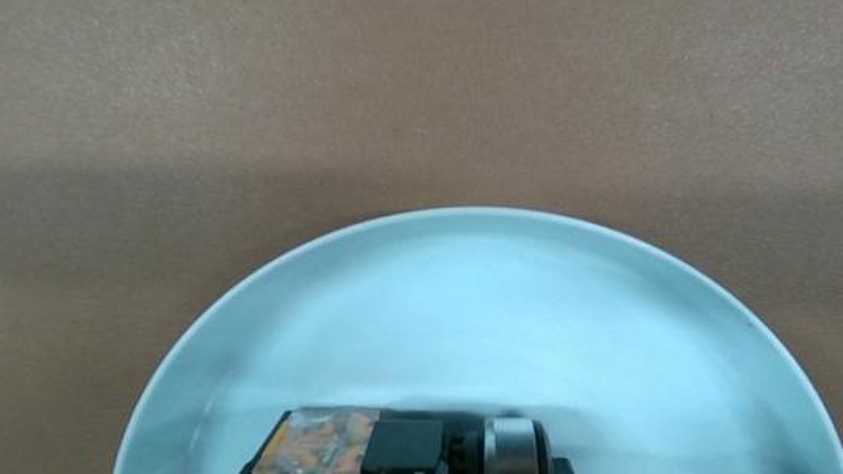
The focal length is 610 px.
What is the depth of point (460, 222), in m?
0.14
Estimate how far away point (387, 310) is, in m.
0.16
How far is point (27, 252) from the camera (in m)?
0.16
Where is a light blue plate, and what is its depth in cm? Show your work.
Position in the image: (559, 319)
Edge pixels: (156, 376), (832, 427)
Span in the image = √((832 - 156)² + (427 - 376)²) = 678 px
True span ≈ 15.9 cm
Depth = focal length · true span / span in the image = 610 · 15.9 / 678 = 14.3 cm
